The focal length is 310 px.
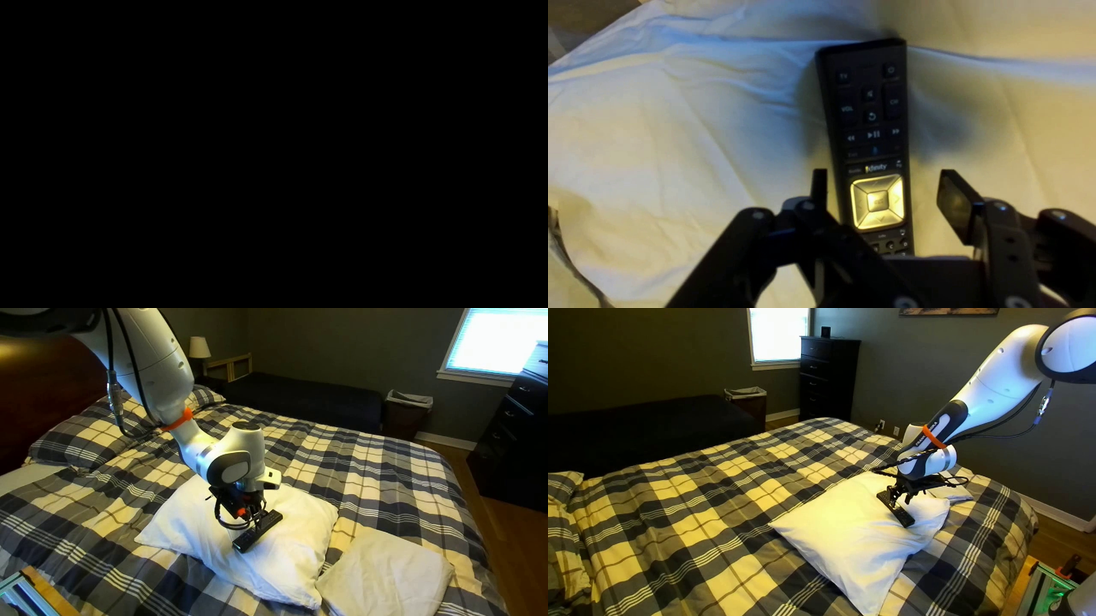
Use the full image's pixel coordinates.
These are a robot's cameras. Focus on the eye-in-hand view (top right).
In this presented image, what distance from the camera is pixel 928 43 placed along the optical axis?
0.172 m

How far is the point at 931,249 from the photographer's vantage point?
20.1 cm

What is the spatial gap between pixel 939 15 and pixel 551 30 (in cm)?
26.1

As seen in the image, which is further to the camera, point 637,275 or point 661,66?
point 637,275

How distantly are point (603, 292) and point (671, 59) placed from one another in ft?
0.585

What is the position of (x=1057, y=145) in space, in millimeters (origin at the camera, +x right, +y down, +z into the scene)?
(128, -5, 173)

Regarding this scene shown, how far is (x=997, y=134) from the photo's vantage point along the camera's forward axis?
0.580 feet

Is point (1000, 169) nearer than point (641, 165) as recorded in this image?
Yes

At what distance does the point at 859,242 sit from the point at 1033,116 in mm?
137

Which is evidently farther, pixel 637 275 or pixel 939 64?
pixel 637 275

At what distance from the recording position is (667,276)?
221mm

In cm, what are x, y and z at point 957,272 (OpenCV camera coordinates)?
(3.8, 3.4, 9.0)

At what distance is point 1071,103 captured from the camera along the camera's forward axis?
6.55 inches

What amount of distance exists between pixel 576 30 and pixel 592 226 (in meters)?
0.139

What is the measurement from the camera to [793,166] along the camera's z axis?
0.197 m

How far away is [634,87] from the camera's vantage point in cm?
19.2

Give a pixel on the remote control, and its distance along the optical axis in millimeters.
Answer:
(877, 141), 167 millimeters

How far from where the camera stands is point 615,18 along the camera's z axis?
22.1cm
